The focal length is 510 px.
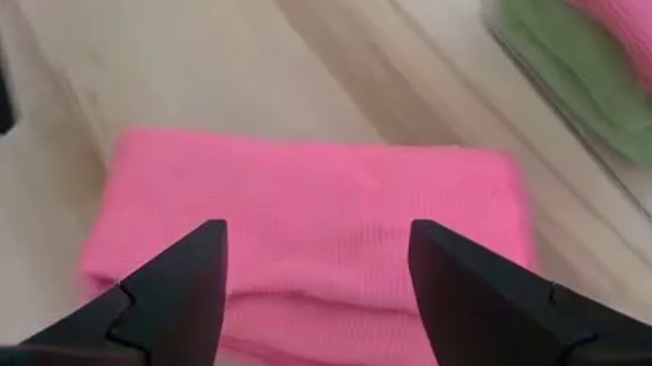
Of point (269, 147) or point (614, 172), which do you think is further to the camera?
point (614, 172)

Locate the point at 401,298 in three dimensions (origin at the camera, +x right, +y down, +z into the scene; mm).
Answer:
(23, 36, 166)

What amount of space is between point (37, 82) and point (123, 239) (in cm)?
10.9

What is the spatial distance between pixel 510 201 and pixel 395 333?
0.197 feet

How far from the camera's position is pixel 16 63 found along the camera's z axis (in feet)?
0.767

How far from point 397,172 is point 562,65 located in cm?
9.9

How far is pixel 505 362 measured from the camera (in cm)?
7.6

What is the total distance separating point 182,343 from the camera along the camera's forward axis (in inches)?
2.80

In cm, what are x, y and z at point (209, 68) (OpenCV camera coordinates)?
(-5.6, -5.5, 23.8)

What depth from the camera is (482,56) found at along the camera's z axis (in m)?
0.248

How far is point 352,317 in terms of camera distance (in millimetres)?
170

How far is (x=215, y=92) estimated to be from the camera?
0.233 meters

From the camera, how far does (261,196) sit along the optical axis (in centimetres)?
18.2

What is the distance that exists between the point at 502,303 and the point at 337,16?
20.4 cm

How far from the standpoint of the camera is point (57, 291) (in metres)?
0.195

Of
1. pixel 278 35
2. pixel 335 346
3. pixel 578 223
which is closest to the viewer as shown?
pixel 335 346

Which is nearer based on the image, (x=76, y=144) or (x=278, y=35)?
(x=76, y=144)

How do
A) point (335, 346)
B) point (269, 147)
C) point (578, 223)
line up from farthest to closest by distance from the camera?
point (578, 223) > point (269, 147) > point (335, 346)

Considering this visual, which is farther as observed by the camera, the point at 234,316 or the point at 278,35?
the point at 278,35

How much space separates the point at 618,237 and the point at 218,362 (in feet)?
0.540

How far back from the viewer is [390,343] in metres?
0.168

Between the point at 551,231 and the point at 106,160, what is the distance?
189 mm

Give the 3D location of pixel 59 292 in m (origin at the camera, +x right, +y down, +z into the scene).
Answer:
(-0.105, 0.043, 0.195)
